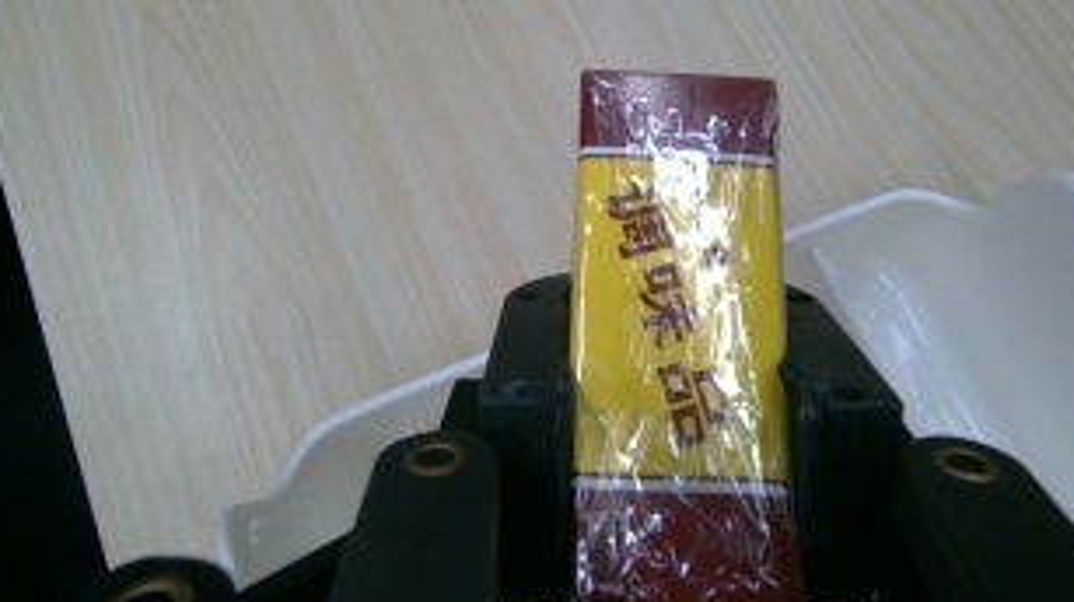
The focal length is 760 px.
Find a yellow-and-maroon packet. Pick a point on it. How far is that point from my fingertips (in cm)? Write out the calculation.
Where the fingertips would meet: pixel (639, 324), depth ~ 11.2 cm
Yellow-and-maroon packet: pixel (687, 537), depth ~ 7.7 cm
Ahead = object depth - fingertip depth = 7.7 - 11.2 = -3.5 cm
Right of the fingertips ~ 0.2 cm
Down from the fingertips ~ 2.0 cm
Straight-line distance = sqrt(ahead**2 + right**2 + down**2) = sqrt((-3.5)**2 + 0.2**2 + 2.0**2) = 4.0 cm
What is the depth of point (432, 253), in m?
0.28
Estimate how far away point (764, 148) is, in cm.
9.2
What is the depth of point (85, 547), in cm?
33.3
